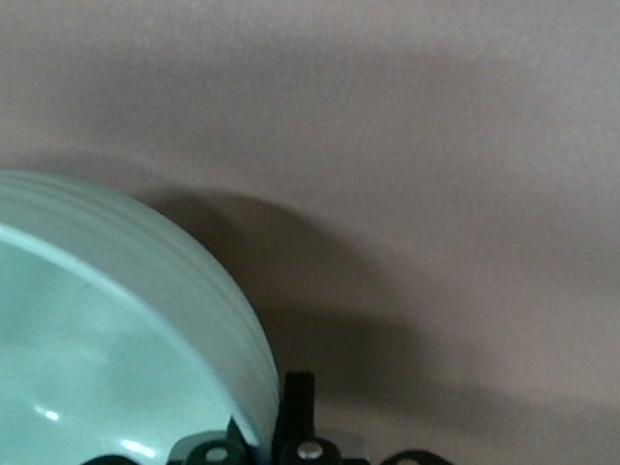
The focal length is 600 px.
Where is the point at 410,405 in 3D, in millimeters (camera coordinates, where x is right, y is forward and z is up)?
(30, 180, -51)

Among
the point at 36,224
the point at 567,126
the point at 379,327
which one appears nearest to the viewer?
the point at 36,224

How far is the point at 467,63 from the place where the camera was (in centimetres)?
15.2

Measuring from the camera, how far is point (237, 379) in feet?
0.407

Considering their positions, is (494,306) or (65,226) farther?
(494,306)

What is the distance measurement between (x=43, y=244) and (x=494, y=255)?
0.112 m

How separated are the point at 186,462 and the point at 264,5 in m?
0.118

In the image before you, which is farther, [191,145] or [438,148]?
[191,145]

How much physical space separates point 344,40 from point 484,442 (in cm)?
12.2

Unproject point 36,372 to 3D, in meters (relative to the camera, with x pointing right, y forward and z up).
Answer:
(-0.086, 0.190, -0.044)

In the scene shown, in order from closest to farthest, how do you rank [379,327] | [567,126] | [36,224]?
[36,224], [567,126], [379,327]

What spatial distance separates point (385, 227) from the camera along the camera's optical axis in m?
0.169

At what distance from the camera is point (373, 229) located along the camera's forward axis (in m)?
0.170

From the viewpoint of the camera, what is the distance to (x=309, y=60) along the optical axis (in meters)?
0.164

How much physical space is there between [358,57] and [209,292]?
2.98 inches

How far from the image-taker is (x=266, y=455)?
128 millimetres

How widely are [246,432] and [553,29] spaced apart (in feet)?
0.391

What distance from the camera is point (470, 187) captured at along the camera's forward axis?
0.159 metres

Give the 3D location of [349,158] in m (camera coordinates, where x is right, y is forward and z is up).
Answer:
(0.011, 0.167, 0.021)

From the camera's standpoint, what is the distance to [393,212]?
0.549 feet

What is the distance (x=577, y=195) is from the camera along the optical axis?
0.152 metres

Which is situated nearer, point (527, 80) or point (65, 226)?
point (65, 226)

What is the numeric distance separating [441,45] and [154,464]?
155 millimetres
